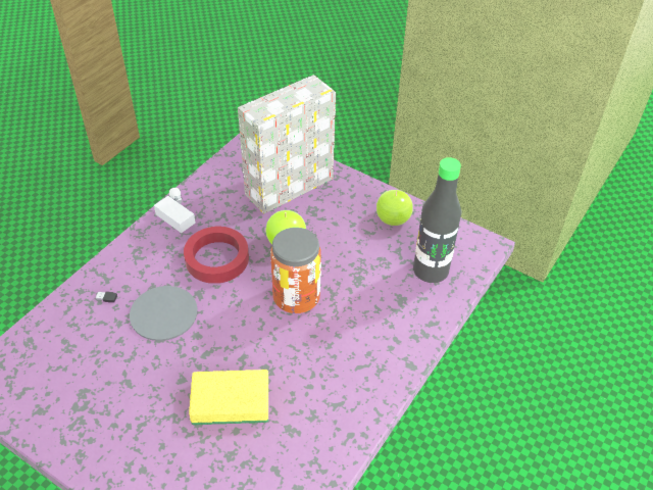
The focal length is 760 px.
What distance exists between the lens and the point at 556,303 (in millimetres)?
2265

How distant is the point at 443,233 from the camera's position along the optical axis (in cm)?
115.8

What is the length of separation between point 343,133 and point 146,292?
1673 millimetres

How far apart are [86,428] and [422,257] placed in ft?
1.841

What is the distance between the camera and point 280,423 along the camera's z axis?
106.9cm

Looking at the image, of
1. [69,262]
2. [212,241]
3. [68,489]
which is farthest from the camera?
[69,262]

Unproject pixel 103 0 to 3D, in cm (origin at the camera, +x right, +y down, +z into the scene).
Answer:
(-67.5, -74.0, 231.3)

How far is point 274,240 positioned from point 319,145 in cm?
26.3

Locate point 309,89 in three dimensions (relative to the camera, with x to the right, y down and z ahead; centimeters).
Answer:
(-2.8, -25.8, 126.7)

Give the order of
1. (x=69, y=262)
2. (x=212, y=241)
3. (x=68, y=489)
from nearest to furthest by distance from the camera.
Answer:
(x=68, y=489) < (x=212, y=241) < (x=69, y=262)

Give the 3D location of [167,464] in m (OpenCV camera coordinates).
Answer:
(-0.213, 0.295, 1.024)

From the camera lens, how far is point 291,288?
114.6cm

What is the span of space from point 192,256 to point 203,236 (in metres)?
0.048

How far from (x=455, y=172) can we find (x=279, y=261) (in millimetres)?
287

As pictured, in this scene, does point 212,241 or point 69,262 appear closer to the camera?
point 212,241

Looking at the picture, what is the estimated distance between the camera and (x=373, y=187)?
1396 mm

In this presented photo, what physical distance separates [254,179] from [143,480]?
531 millimetres

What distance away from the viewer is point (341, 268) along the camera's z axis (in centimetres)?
126.2

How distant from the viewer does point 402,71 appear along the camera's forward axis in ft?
6.937

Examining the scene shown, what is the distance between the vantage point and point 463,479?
6.194ft

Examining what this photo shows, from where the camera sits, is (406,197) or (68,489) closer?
(68,489)

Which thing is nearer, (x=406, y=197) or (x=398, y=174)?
(x=406, y=197)

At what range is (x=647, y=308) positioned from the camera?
225.9 centimetres
